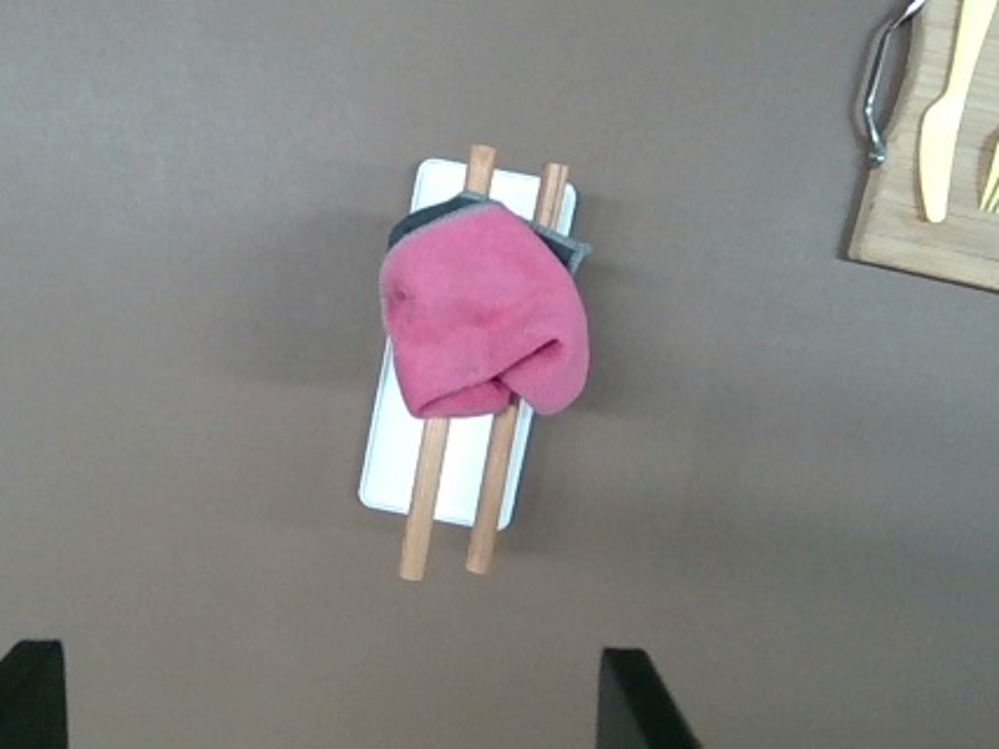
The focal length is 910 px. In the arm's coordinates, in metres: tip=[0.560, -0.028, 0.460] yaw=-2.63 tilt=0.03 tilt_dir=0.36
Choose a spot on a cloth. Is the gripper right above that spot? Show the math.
Cloth: pixel (487, 319)
Spot straight below the gripper: (398, 392)
Error right in the picture ≈ 0.051 m
Error up in the picture ≈ 0.055 m
Picture right, in the arm's axes = (cos(yaw), sin(yaw)) = (cos(-2.63), sin(-2.63)) = (-0.872, -0.490)
Picture up, in the arm's axes = (-sin(yaw), cos(yaw)) = (0.490, -0.872)
Move = error right × picture right + error up × picture up = 0.051 × (-0.872, -0.490) + 0.055 × (0.490, -0.872) = (-0.018, -0.073) m
New position = tip + move = (0.560, -0.028) + (-0.018, -0.073) = (0.542, -0.101) m
Length of the move = √((-0.018)² + (-0.073)²) = 0.075 m
Lined up (within 0.02 m)? 0.075 ≥ 0.02, so no
